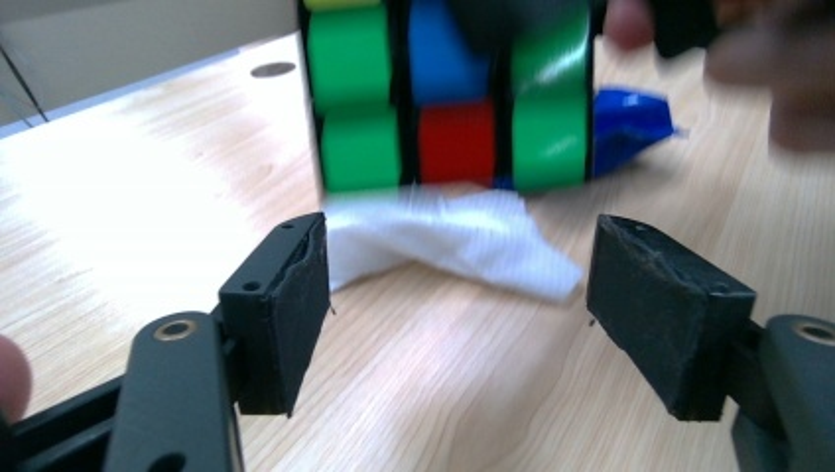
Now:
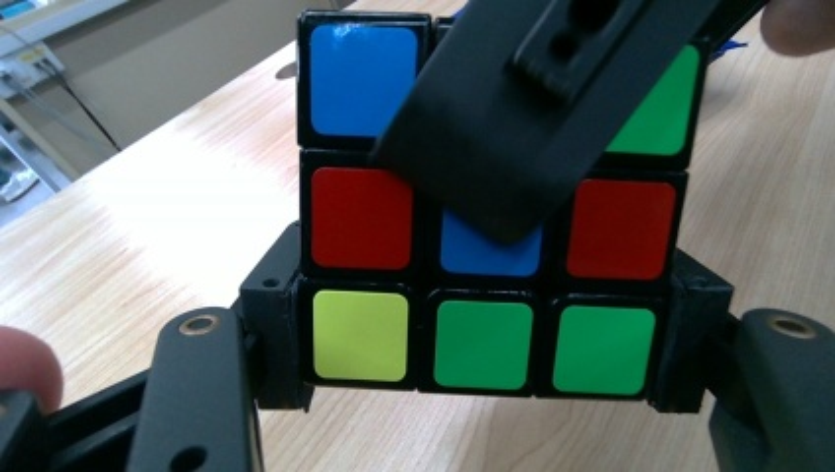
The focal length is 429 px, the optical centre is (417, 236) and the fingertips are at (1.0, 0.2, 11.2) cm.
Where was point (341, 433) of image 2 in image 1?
[304, 436]
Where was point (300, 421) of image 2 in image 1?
[260, 422]
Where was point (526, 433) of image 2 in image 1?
[486, 447]
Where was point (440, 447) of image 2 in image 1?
[404, 455]
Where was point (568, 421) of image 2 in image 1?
[524, 440]
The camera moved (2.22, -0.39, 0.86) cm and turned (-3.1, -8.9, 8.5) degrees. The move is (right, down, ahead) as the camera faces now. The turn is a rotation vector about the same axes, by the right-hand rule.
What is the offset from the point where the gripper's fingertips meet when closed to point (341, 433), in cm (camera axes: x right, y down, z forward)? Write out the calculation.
Match in image 1: (304, 436)
Lens distortion: small
Corrected for the turn = (304, 436) rotated by (3.1, 8.9, -8.5) degrees = (402, 413)
Parallax in x = 402 − 341 = 61 px
Pixels from centre = 402 − 417 = -15 px
Depth = (focal length × move right − pixels from centre × move ahead) / parallax = (429 × 2.22 − (-15) × 0.86) / 61 = (952.38 − (-12.9)) / 61 = 965.28 / 61 = 15.8 cm
Right of the camera = (x − centre x) × depth / focal length = (341 − 417) × 15.8 / 429 = -2.8 cm
Down from the camera = (y − centre y) × depth / focal length = (433 − 236) × 15.8 / 429 = 7.3 cm
From the fingertips = (right, down, depth) − fingertips = (-2.8, 7.3, 15.8) − (1.0, 0.2, 11.2) = (-3.8, 7.1, 4.6) cm
Is that point where the fingertips would close? no
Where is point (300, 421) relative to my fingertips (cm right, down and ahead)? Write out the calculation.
Match in image 1: (260, 422)
Lens distortion: small
Corrected for the turn = (260, 422) rotated by (3.1, 8.9, -8.5) degrees = (360, 404)
Parallax in x = 360 − 300 = 60 px
Pixels from centre = 360 − 417 = -57 px
Depth = (focal length × move right − pixels from centre × move ahead) / parallax = (429 × 2.22 − (-57) × 0.86) / 60 = (952.38 − (-49.02)) / 60 = 1001.4 / 60 = 16.7 cm
Right of the camera = (x − centre x) × depth / focal length = (300 − 417) × 16.7 / 429 = -4.6 cm
Down from the camera = (y − centre y) × depth / focal length = (421 − 236) × 16.7 / 429 = 7.2 cm
From the fingertips = (right, down, depth) − fingertips = (-4.6, 7.2, 16.7) − (1.0, 0.2, 11.2) = (-5.6, 7.0, 5.5) cm
Is that point where the fingertips would close? no
